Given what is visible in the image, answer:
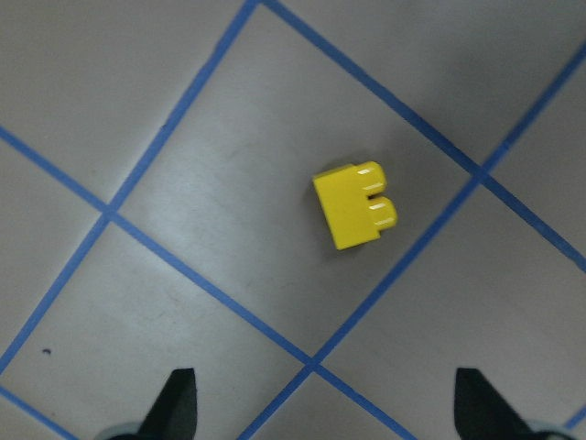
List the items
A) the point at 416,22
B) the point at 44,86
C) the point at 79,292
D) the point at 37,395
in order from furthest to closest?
1. the point at 37,395
2. the point at 79,292
3. the point at 44,86
4. the point at 416,22

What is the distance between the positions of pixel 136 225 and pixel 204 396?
186 mm

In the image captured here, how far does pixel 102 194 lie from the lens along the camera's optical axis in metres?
0.391

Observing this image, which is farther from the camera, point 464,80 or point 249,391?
point 249,391

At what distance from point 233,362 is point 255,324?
0.154 ft

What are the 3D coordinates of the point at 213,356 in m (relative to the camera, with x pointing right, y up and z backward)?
(-0.080, -0.132, -0.419)

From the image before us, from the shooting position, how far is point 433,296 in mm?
388

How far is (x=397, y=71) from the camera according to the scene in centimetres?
34.8

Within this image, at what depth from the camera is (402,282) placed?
388 mm

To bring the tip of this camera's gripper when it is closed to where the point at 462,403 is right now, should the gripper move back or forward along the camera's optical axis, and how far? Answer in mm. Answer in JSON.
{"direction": "back", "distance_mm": 22}

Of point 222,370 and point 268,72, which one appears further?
point 222,370

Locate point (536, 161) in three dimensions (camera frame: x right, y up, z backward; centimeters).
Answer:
(20.2, 5.0, -35.5)

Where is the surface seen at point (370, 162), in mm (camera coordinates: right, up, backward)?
(60, 48, -343)

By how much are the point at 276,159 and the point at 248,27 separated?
11.0 cm

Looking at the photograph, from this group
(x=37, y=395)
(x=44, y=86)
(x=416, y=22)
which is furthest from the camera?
(x=37, y=395)

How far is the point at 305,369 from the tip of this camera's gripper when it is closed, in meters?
0.269

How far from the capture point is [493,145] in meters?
0.355

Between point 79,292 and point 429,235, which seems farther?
point 79,292

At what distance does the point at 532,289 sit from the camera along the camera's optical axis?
14.94 inches

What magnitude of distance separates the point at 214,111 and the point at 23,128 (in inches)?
6.98

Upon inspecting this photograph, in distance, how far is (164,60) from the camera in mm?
360

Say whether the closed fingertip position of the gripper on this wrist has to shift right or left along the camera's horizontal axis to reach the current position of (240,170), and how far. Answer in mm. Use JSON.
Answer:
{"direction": "left", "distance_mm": 61}

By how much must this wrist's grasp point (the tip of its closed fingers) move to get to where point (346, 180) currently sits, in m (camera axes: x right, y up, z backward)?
(0.029, 0.091, -0.183)

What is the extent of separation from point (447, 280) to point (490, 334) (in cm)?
6.7

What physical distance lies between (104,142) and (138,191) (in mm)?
52

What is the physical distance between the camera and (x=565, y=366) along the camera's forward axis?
1.289 ft

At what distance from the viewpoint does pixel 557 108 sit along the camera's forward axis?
34.5 cm
